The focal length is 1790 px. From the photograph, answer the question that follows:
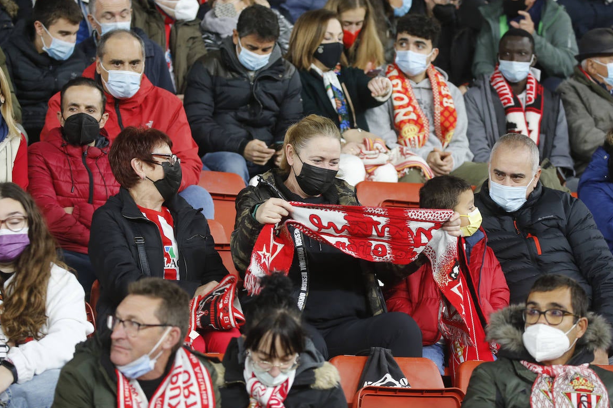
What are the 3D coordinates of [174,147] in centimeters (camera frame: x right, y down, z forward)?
(-84, -36, 1142)

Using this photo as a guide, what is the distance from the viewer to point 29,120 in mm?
12599

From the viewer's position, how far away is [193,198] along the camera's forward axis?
10886mm

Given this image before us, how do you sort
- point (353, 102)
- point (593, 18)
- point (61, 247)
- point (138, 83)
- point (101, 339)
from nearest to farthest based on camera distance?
point (101, 339)
point (61, 247)
point (138, 83)
point (353, 102)
point (593, 18)

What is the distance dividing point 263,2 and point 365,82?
2311 millimetres

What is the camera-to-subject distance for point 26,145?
34.8 feet

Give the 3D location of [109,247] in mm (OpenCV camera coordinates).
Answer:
(-914, 203, 8323)

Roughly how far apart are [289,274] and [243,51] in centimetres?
431

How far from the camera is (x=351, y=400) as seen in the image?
7.95m

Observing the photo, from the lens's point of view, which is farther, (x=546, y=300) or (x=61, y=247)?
(x=61, y=247)

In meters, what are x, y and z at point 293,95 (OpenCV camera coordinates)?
(-0.09, -0.80, 13.22)

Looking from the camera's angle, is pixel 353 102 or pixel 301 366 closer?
pixel 301 366

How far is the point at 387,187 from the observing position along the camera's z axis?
11897 mm

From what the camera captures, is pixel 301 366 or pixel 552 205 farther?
pixel 552 205

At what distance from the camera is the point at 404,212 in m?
8.58

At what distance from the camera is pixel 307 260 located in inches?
348

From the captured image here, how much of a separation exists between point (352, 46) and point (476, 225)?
5.69m

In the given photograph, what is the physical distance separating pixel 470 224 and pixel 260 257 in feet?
4.42

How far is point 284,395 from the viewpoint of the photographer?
21.3ft

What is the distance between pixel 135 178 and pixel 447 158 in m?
4.59

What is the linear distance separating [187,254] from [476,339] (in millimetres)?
1493

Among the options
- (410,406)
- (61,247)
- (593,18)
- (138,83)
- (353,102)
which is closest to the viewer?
(410,406)

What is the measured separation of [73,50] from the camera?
12961 millimetres
